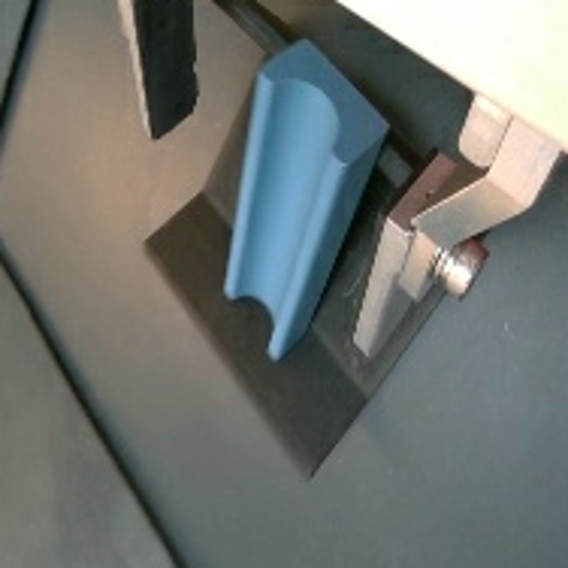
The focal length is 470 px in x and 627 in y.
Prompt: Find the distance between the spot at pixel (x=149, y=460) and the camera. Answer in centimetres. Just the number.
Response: 29.8

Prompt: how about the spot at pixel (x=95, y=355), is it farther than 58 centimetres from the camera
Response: no

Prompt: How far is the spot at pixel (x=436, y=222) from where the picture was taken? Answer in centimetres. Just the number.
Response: 10.4

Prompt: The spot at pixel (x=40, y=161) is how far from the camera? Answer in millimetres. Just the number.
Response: 320

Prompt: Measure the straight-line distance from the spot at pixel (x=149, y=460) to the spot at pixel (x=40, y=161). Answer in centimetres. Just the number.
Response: 17.6

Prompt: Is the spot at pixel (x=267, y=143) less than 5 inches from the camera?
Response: no

